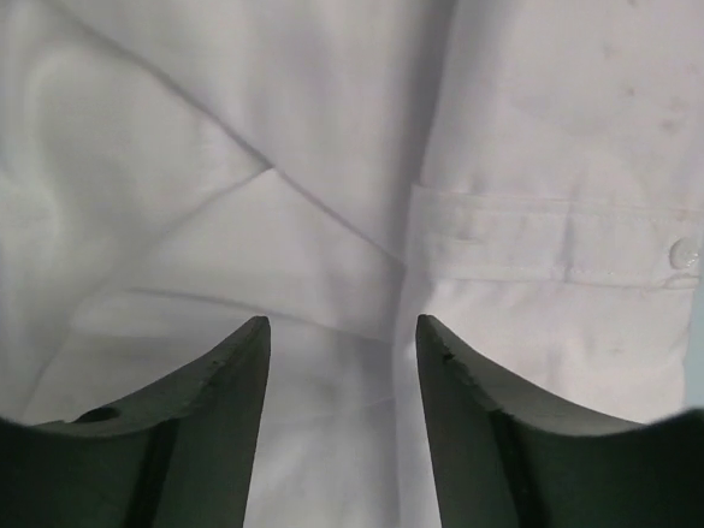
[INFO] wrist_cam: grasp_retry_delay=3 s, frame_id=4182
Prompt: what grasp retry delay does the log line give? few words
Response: 3 s

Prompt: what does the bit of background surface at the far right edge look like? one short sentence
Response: The small part that shows is plain and pale blue-grey.

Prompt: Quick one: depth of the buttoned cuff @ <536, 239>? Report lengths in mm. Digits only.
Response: 160

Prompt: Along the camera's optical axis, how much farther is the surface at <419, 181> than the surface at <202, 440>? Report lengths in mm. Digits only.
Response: 84

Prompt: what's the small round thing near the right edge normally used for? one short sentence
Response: It's a button, used to fasten parts of a garment together.

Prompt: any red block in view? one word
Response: No

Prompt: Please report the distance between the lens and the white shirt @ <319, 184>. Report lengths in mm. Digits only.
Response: 164

